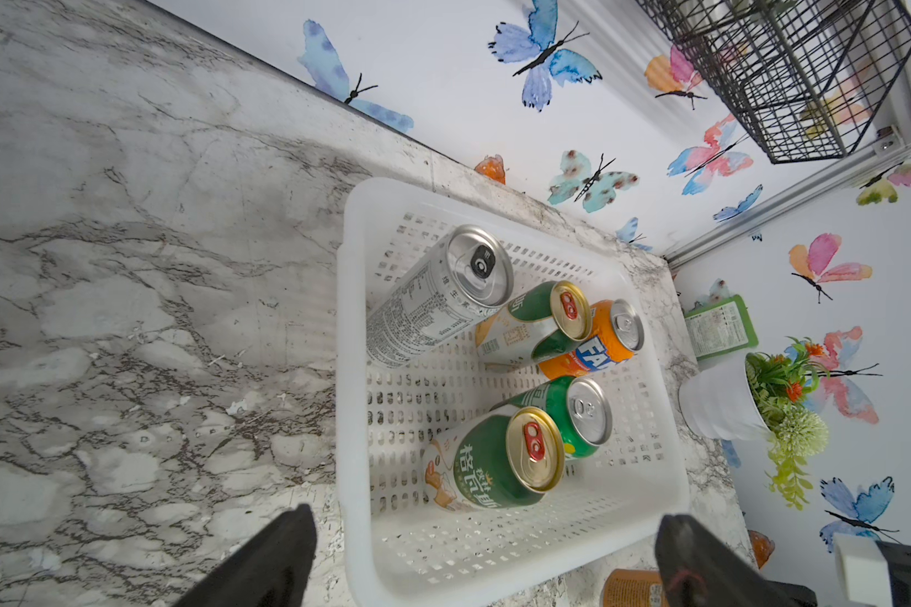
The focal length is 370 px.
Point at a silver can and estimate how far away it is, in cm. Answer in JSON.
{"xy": [455, 287], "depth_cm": 21.8}
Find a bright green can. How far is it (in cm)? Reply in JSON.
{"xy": [569, 397], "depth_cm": 29.8}
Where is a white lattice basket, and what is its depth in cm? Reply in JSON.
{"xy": [433, 563], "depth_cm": 23.3}
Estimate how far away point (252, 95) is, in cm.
34.2
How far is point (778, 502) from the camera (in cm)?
66.9
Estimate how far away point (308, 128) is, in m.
0.366
